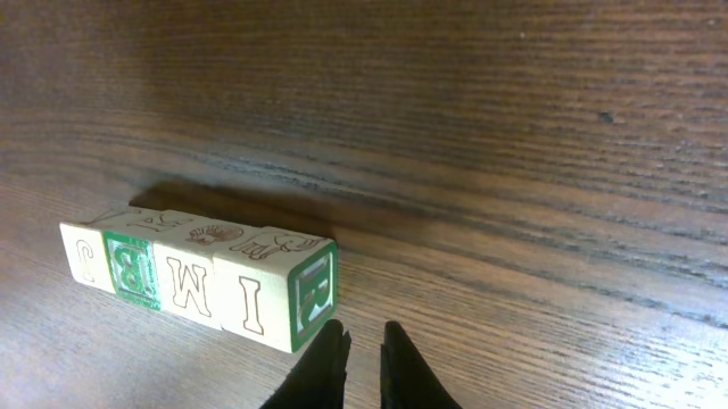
- Hey, how would you shift the pale-wood lettered cube at (276, 273) so it ends up where the pale-wood block at (185, 249) is? Use the camera's left/right, up/down and forward/back.
- Left by 1.4 inches; up by 0.2 inches; forward by 0.6 inches.
- Suppose the fingers open to 3 inches. Is the pale-wood lettered cube at (276, 273) narrow enough to slip between them?
- Yes.
